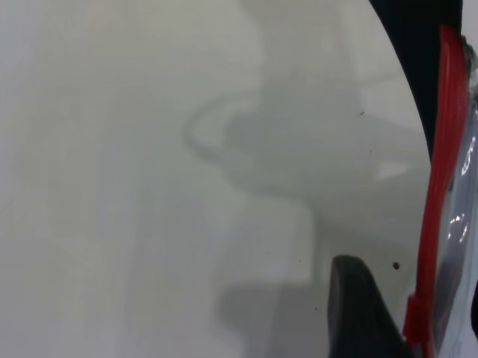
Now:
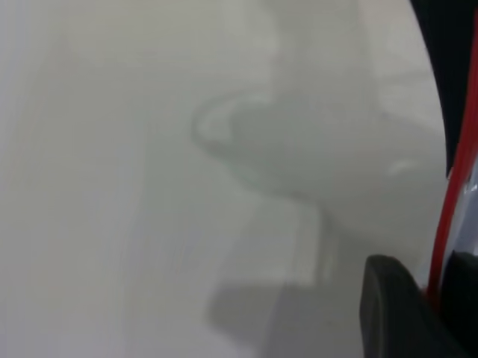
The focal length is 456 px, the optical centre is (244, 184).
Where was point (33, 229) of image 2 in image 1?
[38, 232]
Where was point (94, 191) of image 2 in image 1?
[94, 194]
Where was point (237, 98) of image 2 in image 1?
[225, 103]
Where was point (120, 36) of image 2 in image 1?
[114, 48]
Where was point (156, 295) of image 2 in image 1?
[154, 290]
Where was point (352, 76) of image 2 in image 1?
[333, 79]
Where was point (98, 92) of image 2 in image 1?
[94, 101]
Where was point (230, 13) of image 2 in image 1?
[217, 22]
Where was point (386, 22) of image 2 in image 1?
[364, 27]
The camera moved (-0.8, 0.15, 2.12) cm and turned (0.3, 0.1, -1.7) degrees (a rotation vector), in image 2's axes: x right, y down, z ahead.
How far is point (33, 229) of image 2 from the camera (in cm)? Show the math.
Match in image 1: (38, 232)
Lens distortion: small
Without the rotation = (38, 232) rotated by (-0.3, -0.1, 1.7) degrees = (36, 228)
Parallax in x = 36 - 33 = 3 px, too small to triangulate
Estimated depth ~ 31.9 cm
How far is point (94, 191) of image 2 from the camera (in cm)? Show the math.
Match in image 1: (94, 194)
Lens distortion: small
Without the rotation = (94, 194) rotated by (-0.3, -0.1, 1.7) degrees = (93, 192)
Parallax in x = 93 - 94 = -1 px, too small to triangulate
Estimated depth ~ 32.4 cm
